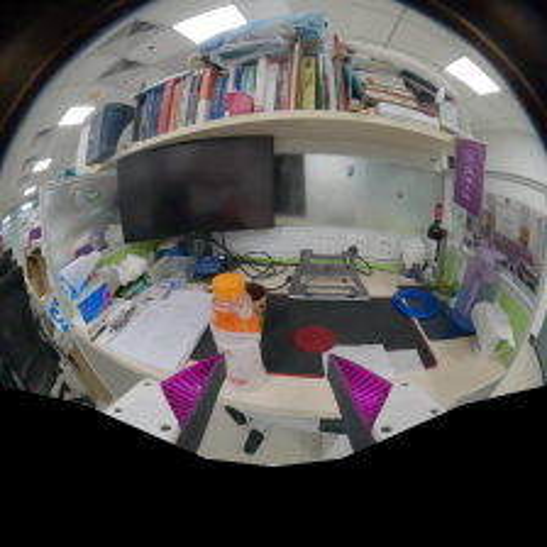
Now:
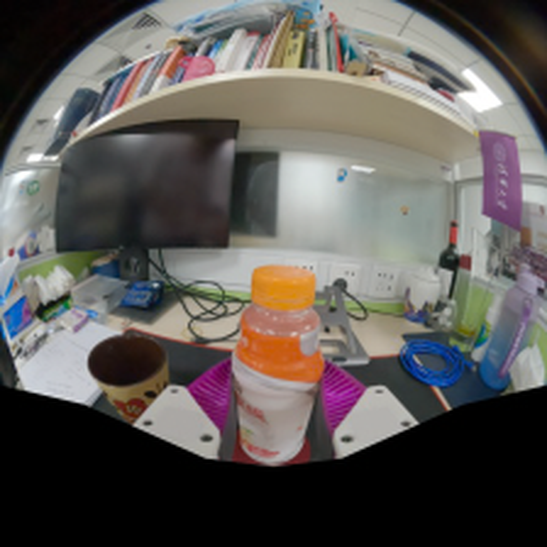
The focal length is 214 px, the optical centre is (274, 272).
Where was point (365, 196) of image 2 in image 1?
[369, 185]
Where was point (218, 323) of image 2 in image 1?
[271, 279]
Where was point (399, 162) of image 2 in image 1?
[395, 157]
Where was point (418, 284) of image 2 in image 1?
[408, 250]
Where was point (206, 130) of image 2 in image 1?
[249, 144]
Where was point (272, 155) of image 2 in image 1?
[298, 156]
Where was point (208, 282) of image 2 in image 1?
[259, 252]
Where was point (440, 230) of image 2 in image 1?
[431, 208]
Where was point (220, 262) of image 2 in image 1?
[267, 237]
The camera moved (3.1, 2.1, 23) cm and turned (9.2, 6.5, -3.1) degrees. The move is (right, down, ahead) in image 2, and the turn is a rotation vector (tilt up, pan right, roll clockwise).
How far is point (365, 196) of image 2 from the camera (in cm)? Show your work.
Match in image 1: (369, 185)
Lens distortion: too large to triangulate
Depth by eye: about 50.4 cm
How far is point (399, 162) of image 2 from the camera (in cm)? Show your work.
Match in image 1: (395, 157)
Lens distortion: too large to triangulate
Depth by eye: about 45.9 cm
